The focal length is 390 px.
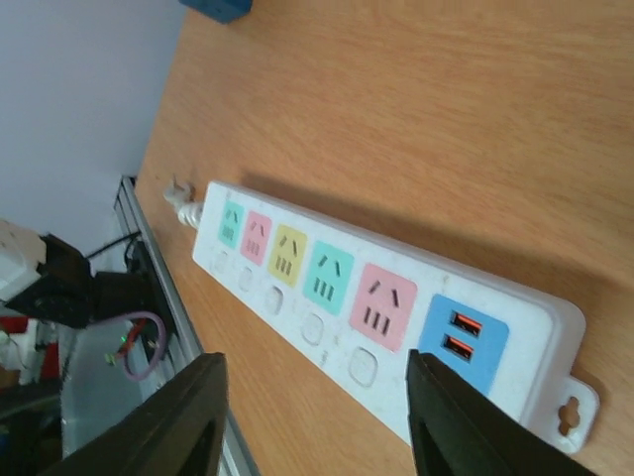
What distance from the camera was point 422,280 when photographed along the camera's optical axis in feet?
0.551

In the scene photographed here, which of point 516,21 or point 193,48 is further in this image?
point 193,48

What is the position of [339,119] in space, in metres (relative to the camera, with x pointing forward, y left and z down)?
(0.274, -0.018, -0.081)

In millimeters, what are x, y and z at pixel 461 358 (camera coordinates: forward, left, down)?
(150, -57, 48)

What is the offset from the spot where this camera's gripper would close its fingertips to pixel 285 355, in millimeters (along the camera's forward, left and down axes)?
(189, 21, 54)

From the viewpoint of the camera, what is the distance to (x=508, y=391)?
135 mm

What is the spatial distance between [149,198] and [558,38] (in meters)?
0.566

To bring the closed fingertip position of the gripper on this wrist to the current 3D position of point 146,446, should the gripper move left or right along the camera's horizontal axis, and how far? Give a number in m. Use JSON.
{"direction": "left", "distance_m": 0.024}

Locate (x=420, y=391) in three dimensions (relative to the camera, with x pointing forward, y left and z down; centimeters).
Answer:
(8.3, -2.3, 3.3)

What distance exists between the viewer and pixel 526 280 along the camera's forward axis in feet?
0.537

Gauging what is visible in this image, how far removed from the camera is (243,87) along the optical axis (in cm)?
39.8

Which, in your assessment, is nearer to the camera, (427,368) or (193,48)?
(427,368)

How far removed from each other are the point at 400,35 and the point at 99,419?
0.715 meters

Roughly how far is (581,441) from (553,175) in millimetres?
102

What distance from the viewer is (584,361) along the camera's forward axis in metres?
0.144

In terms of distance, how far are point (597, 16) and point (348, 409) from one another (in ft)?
0.744

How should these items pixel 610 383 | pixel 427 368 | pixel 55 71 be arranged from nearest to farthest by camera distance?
pixel 427 368 < pixel 610 383 < pixel 55 71

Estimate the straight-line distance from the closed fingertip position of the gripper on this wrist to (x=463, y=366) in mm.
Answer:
79

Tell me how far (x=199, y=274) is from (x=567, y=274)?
350 mm

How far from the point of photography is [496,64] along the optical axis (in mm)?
187

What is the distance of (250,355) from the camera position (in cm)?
32.2

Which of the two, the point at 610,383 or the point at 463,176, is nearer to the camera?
the point at 610,383

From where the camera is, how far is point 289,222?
0.250m

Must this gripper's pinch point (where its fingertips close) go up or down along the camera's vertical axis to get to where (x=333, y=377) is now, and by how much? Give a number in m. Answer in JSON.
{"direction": "down", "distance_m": 0.040}

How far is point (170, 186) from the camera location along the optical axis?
0.448 metres

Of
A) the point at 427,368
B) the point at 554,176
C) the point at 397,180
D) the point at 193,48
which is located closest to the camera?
the point at 427,368

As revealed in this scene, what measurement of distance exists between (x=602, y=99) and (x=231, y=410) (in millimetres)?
331
